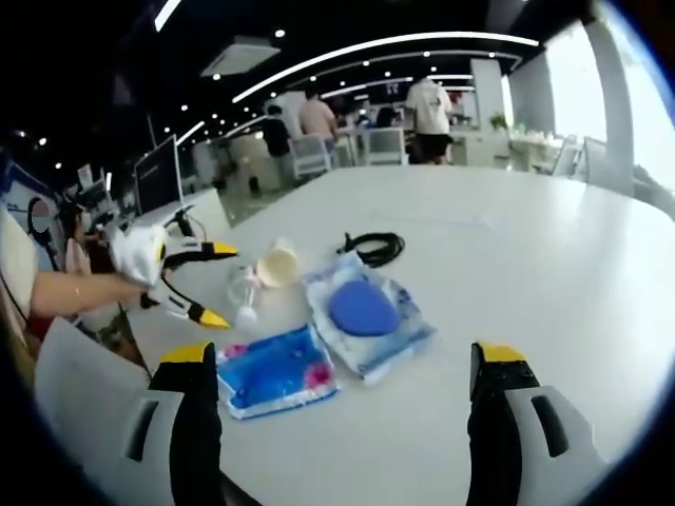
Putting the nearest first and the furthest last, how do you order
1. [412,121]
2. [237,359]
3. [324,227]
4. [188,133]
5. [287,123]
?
1. [237,359]
2. [324,227]
3. [412,121]
4. [287,123]
5. [188,133]

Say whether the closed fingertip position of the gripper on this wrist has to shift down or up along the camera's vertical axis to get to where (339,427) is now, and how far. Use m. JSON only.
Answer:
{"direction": "down", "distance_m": 0.113}

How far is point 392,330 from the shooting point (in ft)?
0.81

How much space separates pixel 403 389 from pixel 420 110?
8.838 feet

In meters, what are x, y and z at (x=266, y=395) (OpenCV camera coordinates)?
(-0.082, 0.159, 0.194)

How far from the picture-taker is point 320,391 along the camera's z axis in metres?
0.20

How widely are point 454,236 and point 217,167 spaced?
5.35 metres

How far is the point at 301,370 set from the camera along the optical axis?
21.8cm

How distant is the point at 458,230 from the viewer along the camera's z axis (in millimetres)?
419

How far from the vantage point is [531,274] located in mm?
261

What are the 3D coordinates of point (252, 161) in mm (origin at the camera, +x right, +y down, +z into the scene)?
(-2011, -1958, 4485)

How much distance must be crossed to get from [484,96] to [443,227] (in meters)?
5.49

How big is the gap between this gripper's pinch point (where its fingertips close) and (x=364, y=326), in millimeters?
134

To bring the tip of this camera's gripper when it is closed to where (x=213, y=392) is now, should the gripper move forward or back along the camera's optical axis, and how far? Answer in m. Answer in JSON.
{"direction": "back", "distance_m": 0.059}

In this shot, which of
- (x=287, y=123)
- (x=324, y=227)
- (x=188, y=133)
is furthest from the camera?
(x=188, y=133)

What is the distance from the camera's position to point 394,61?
380.0 cm

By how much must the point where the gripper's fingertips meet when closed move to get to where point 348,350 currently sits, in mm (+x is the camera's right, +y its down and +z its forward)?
(-4, 58, 103)

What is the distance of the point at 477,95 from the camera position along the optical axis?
3523 mm

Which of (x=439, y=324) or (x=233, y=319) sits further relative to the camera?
(x=233, y=319)

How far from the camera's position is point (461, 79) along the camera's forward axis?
354.7 cm

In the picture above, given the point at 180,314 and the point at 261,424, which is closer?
the point at 261,424

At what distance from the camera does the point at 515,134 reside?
82.73 inches

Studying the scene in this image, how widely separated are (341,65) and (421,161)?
142.10 inches

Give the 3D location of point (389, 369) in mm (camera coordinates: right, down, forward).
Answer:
(50, 128, 209)

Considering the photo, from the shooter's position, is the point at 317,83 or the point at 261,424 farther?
the point at 317,83

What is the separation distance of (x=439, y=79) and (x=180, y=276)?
5879 millimetres

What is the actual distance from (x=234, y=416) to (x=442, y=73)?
604.4 centimetres
